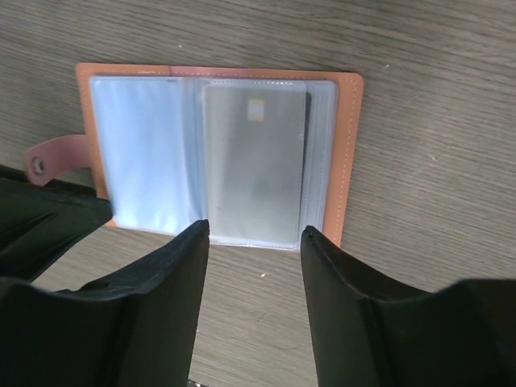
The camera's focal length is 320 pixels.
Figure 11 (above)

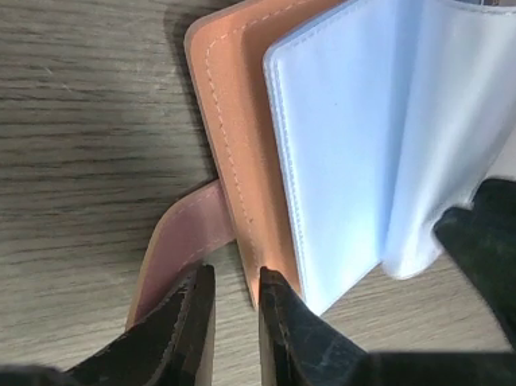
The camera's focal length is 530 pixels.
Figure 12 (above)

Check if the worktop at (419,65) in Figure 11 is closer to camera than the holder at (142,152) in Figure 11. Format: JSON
{"result": true}
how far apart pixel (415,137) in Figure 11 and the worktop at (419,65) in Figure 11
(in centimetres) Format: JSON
{"result_cm": 3.4}
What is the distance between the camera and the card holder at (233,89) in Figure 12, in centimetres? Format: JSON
{"result_cm": 11.6}
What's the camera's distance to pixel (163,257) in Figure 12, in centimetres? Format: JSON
{"result_cm": 13.4}
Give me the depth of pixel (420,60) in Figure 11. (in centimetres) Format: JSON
{"result_cm": 14.6}
